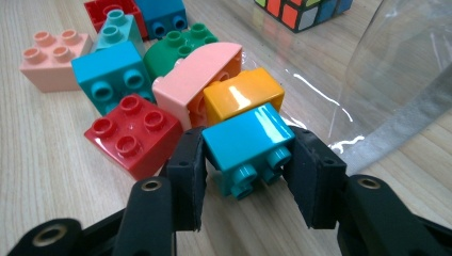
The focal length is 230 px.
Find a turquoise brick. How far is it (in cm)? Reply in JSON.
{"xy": [247, 140], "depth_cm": 7.8}
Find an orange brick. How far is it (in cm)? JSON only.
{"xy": [242, 96], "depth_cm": 10.0}
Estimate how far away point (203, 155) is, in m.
0.08
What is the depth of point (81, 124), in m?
0.13
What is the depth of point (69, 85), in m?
0.14
